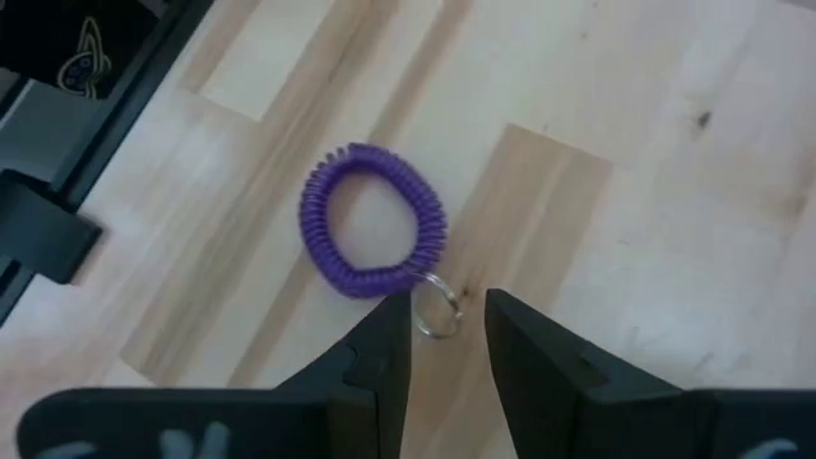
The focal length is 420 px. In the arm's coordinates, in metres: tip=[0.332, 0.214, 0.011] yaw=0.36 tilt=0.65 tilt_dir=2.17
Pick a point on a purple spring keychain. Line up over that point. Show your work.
Purple spring keychain: pixel (371, 239)
Spot straight below the gripper: (455, 310)
Gap right in the picture ≈ -0.027 m
Gap up in the picture ≈ 0.024 m
Picture right, in the arm's axes = (cos(yaw), sin(yaw)) = (cos(0.36), sin(0.36)) = (0.936, 0.352)
Picture up, in the arm's axes = (-sin(yaw), cos(yaw)) = (-0.352, 0.936)
Move = gap right × picture right + gap up × picture up = -0.027 × (0.936, 0.352) + 0.024 × (-0.352, 0.936) = (-0.034, 0.013) m
Goal = tip + move = (0.332, 0.214) + (-0.034, 0.013) = (0.298, 0.227) m
Distance to move = √((-0.034)² + 0.013²) = 0.036 m
Lined up already (within 0.02 m)? 0.036 ≥ 0.02, so no
